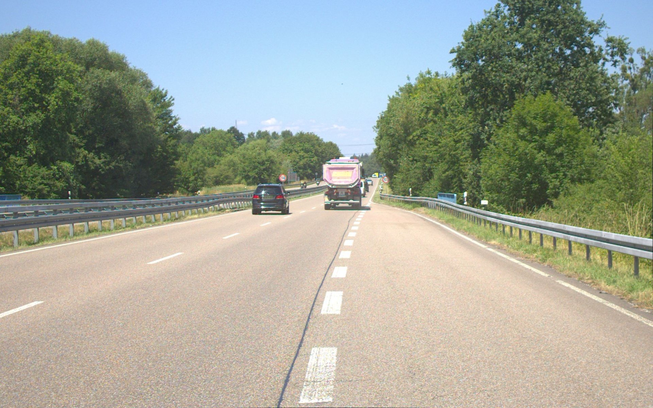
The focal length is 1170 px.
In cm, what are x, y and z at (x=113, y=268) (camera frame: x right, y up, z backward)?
(-396, -127, -2188)

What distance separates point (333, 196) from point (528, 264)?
55.1 meters

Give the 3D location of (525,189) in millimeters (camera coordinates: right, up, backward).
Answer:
(8724, 466, -50629)

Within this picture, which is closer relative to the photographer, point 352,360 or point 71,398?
point 71,398

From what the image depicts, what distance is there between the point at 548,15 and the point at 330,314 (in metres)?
48.3

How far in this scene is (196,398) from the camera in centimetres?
847

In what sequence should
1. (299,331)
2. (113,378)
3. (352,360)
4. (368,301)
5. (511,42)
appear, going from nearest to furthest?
(113,378) → (352,360) → (299,331) → (368,301) → (511,42)

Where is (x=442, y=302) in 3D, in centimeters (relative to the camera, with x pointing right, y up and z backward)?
(157, -136, -1552)

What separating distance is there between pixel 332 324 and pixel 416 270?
9.09 m

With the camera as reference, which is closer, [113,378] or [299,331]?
[113,378]

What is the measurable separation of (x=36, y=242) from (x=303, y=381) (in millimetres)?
21993

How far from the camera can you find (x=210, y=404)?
324 inches

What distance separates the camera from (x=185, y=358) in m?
10.4

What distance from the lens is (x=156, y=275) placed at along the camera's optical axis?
20073 millimetres

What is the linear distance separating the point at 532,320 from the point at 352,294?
12.1ft

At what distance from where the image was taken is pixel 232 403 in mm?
8220

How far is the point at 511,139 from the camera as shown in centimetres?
5058

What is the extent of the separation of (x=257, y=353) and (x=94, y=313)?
12.8 ft

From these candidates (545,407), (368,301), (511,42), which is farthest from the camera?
(511,42)

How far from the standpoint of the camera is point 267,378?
9.33 metres

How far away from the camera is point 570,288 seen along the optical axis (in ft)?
59.1

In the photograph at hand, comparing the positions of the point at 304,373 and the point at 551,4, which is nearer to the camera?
the point at 304,373

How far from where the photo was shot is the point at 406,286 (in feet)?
59.3
